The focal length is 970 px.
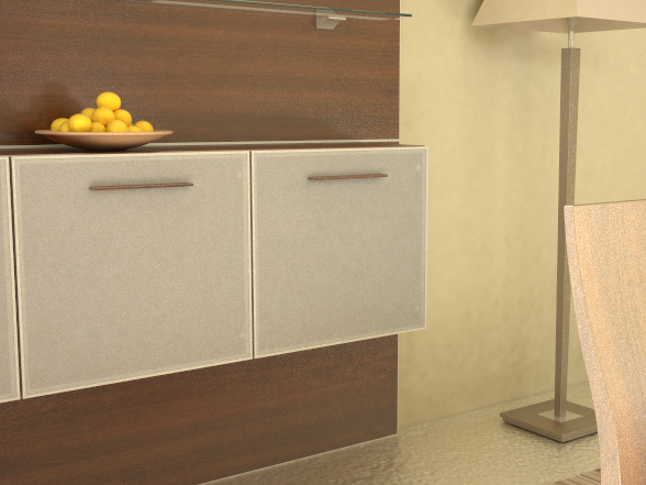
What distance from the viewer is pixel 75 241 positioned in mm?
2376

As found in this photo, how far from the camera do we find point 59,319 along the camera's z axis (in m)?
2.38

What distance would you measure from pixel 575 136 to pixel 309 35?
3.34ft

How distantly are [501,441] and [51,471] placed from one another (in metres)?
1.49

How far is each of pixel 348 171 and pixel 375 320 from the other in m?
0.46

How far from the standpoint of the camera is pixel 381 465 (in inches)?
124

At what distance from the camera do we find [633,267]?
4.58 ft

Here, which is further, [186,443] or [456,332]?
[456,332]

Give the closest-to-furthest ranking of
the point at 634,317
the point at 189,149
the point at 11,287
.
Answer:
the point at 634,317 → the point at 11,287 → the point at 189,149

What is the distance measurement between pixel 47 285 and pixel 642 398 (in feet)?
4.90

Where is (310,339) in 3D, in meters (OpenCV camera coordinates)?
(-0.03, 0.27, 2.78)

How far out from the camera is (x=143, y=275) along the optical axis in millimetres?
2482

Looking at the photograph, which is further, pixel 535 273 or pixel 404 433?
pixel 535 273

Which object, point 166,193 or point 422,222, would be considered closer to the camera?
point 166,193

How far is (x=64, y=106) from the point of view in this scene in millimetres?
2676

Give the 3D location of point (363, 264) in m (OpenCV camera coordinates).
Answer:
(0.12, 0.06, 2.86)

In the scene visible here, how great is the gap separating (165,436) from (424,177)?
1095mm

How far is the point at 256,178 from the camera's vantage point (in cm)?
263

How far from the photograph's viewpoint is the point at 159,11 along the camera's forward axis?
2792 millimetres

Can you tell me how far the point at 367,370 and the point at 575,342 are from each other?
1.11 m

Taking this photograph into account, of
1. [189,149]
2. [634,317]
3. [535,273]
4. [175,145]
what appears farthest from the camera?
[535,273]

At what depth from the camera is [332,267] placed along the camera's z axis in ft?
9.18

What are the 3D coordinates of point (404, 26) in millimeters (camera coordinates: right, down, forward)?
(281, -737, 3324)
